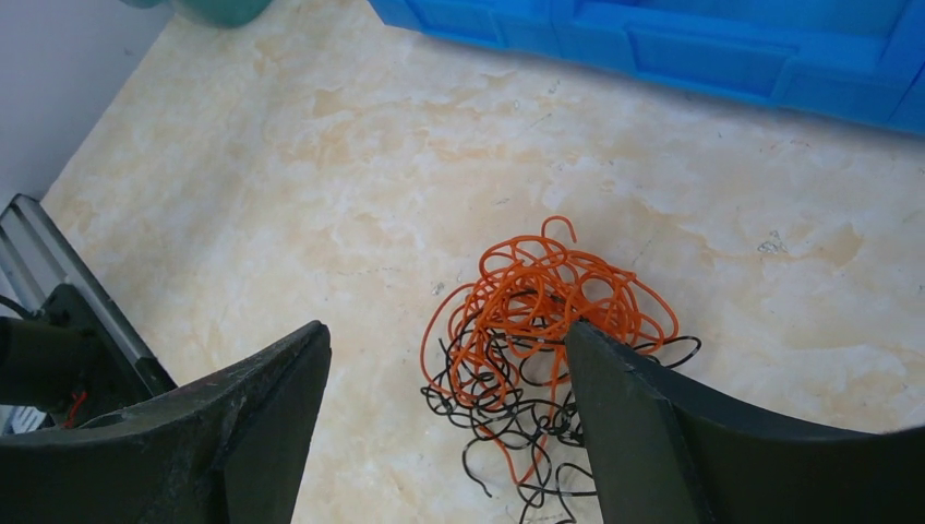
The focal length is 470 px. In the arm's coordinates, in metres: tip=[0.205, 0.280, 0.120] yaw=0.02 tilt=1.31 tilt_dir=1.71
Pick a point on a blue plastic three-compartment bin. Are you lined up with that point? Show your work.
Blue plastic three-compartment bin: pixel (811, 55)
Going straight down, the gripper lands at: (538, 385)
Error right in the picture ≈ 0.134 m
Error up in the picture ≈ 0.110 m
Picture right, in the arm's axes = (cos(yaw), sin(yaw)) = (cos(0.02), sin(0.02)) = (1.000, 0.020)
Picture up, in the arm's axes = (-sin(yaw), cos(yaw)) = (-0.020, 1.000)
Move = error right × picture right + error up × picture up = 0.134 × (1.000, 0.020) + 0.110 × (-0.020, 1.000) = (0.132, 0.113) m
Goal = tip + move = (0.205, 0.280) + (0.132, 0.113) = (0.337, 0.393) m
Length of the move = √(0.132² + 0.113²) = 0.174 m
Lined up (within 0.02 m)? 0.174 ≥ 0.02, so no
